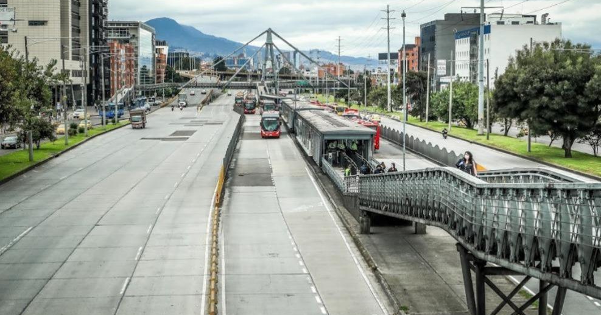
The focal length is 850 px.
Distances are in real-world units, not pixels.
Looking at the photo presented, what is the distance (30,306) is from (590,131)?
48.2 m

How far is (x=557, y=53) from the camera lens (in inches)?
2622

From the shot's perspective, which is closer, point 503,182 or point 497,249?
point 497,249

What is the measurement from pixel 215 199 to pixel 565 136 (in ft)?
103

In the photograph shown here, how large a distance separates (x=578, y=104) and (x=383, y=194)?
98.8 ft

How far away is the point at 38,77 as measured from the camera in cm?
6303

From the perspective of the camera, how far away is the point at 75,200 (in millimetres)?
44638

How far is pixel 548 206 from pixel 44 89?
51.4 metres

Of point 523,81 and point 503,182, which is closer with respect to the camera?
point 503,182

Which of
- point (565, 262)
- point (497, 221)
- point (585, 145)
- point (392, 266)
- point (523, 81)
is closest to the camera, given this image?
point (565, 262)

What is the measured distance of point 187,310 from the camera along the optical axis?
78.7 ft

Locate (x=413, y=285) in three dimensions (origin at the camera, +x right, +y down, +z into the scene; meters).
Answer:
(3.69, 4.19, 27.96)

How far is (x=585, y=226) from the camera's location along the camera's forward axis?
1562cm

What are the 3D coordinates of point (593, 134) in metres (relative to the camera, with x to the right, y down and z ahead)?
(21.74, -1.74, 63.37)

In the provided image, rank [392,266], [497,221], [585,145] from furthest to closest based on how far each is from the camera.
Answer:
1. [585,145]
2. [392,266]
3. [497,221]

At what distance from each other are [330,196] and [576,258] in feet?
100

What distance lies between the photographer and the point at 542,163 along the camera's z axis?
6049cm

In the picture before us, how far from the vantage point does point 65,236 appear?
113 ft

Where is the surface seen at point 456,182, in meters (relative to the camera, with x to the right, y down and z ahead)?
(4.20, 0.68, 23.03)

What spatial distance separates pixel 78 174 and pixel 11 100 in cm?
828

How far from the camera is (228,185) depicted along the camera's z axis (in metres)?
52.0

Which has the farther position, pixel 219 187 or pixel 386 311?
pixel 219 187

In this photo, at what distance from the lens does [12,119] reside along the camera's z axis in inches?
1972
